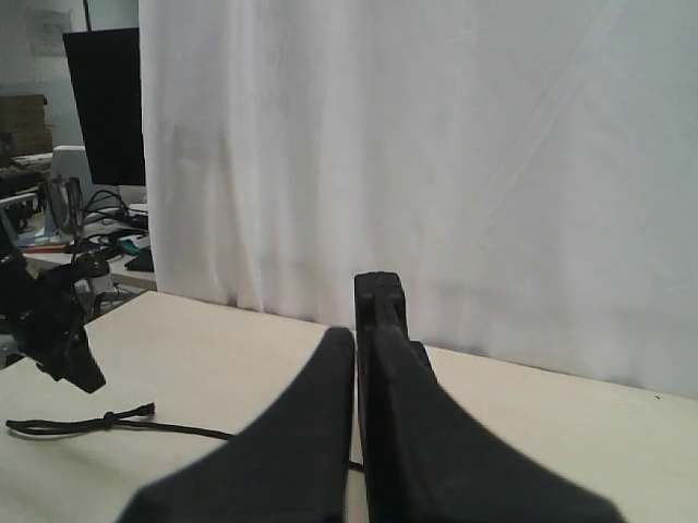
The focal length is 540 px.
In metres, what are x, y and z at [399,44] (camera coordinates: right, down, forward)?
(0.076, -0.287, 0.791)

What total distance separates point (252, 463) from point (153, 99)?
1.007 m

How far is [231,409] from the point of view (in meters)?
0.774

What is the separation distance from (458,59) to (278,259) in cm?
47.5

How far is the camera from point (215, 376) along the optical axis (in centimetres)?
85.3

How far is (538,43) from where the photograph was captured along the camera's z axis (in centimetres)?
72.0

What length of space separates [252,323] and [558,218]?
0.577 metres

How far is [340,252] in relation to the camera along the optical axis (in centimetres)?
93.7

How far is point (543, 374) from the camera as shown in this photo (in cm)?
85.7

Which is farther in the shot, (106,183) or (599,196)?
(106,183)

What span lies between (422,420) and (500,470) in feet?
0.052

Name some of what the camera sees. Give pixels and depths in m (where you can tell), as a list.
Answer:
- monitor (104,104): 1.337 m
- case (378,296)

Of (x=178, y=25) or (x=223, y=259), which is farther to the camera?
(x=223, y=259)

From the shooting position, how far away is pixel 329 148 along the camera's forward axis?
882mm

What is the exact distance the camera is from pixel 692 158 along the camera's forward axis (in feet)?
2.267

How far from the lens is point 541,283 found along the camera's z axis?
0.820 m

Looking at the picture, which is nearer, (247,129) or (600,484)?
(600,484)

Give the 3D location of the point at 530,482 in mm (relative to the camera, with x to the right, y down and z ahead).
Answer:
(20, 27, 60)
